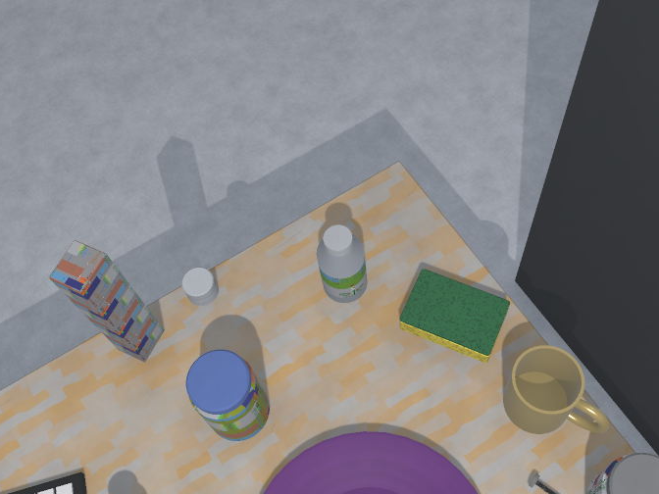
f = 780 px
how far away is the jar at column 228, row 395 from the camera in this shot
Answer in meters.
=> Roughly 0.730m from the viewpoint.
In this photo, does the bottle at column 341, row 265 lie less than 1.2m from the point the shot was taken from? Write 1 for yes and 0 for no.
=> 1
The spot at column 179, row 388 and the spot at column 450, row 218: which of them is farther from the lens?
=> The spot at column 450, row 218.
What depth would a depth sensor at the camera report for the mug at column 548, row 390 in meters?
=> The depth is 0.817m.
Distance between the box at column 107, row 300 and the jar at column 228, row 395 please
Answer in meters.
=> 0.148m or so.
